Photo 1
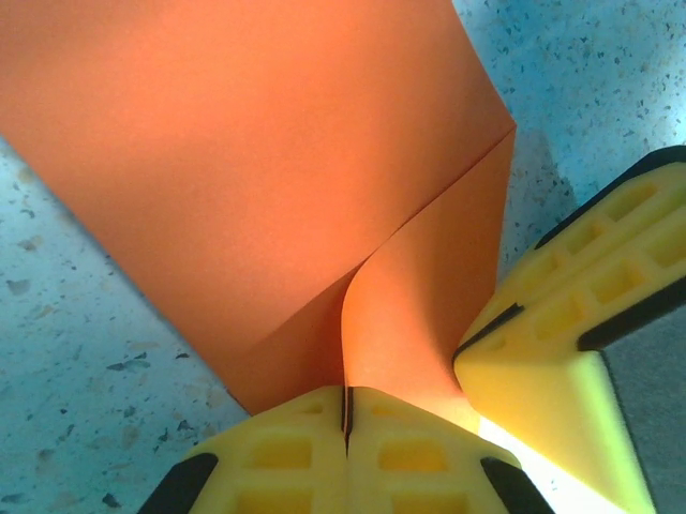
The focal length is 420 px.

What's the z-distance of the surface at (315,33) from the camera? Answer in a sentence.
I'd estimate 8.8 centimeters.
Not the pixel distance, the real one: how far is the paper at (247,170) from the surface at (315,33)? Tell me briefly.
Just about 3.3 centimeters.
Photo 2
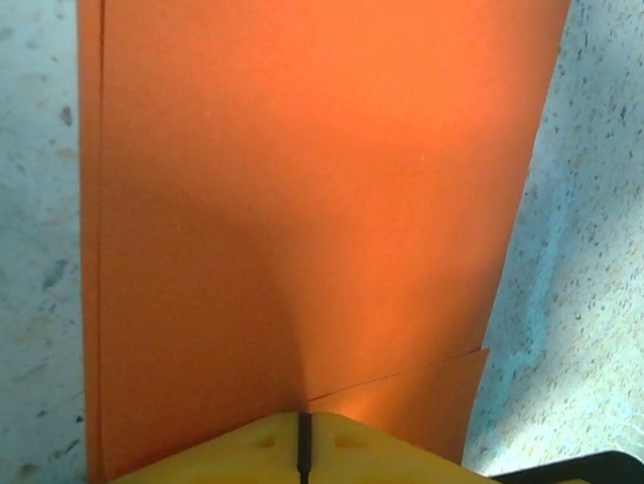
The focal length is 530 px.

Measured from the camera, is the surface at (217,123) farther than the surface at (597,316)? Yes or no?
no
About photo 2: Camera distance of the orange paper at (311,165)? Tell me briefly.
About 8.0 centimeters.
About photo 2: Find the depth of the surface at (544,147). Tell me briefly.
Roughly 13.0 centimeters from the viewpoint.
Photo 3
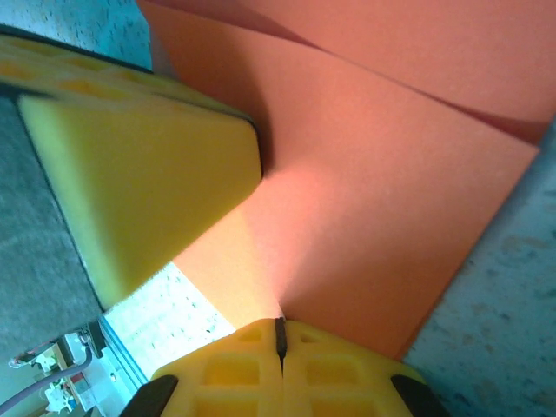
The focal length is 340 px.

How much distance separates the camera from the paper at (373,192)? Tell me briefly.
Around 5.9 centimeters.
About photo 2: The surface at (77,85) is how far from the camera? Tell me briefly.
Estimated at 5.3 centimeters.
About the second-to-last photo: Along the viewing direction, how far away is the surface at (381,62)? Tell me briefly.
Close to 8.4 centimeters.
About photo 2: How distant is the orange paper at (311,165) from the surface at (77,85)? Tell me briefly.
Close to 3.6 centimeters.
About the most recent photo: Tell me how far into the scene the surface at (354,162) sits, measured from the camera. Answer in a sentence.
The depth is 6.0 centimeters.
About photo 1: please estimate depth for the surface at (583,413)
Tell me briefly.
6.8 centimeters, roughly.
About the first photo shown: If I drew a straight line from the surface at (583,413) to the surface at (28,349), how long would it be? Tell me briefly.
Roughly 9.4 centimeters.
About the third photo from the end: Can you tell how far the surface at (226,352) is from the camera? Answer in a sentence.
The surface at (226,352) sits about 8.4 centimeters away.
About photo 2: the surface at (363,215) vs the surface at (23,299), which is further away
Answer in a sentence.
The surface at (363,215) is more distant.
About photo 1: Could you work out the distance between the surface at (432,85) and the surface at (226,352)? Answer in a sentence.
It's about 7.8 centimeters.
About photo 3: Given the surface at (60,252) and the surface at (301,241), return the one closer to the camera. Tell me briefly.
The surface at (60,252), by the look of it.
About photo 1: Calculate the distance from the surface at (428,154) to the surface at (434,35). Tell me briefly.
2.9 centimeters or so.
